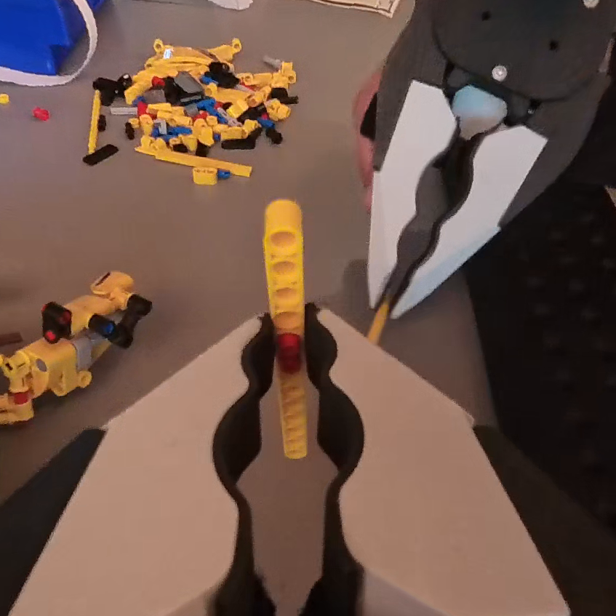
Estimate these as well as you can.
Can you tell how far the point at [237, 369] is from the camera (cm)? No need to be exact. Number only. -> 11
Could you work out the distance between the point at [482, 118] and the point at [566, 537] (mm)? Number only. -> 236
